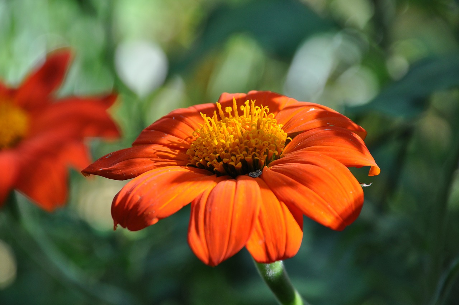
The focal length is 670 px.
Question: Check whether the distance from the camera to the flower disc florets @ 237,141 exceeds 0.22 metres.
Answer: No

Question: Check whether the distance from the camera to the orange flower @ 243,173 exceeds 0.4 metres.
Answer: No

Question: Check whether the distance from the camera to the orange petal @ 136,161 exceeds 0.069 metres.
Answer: Yes

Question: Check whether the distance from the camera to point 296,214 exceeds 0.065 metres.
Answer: Yes

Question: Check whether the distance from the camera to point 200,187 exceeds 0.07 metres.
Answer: Yes

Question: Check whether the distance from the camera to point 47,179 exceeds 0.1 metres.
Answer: Yes

